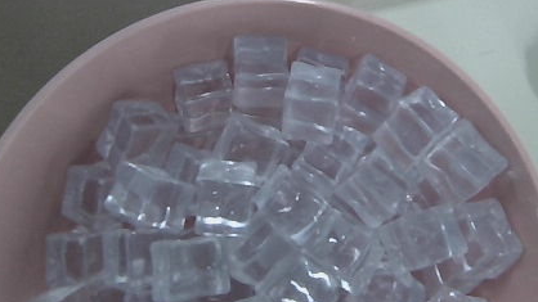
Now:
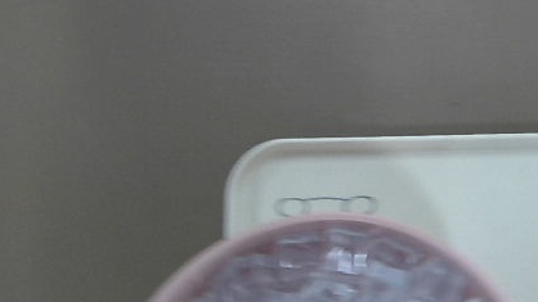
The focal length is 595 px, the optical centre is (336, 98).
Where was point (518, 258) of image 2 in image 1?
hidden
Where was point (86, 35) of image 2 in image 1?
out of view
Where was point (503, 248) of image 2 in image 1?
hidden
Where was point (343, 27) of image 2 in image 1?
out of view
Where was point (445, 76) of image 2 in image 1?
out of view
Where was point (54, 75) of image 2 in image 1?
out of view
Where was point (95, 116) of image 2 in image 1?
out of view
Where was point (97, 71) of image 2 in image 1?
out of view
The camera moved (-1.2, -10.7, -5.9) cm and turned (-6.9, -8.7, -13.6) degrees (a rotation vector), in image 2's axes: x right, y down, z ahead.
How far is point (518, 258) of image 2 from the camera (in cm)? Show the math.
Same point in image 1: hidden, so can't triangulate
Estimated depth ≈ 36.1 cm
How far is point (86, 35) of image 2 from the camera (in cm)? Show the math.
Same point in image 1: out of view, so can't triangulate
Estimated depth ≈ 37.8 cm
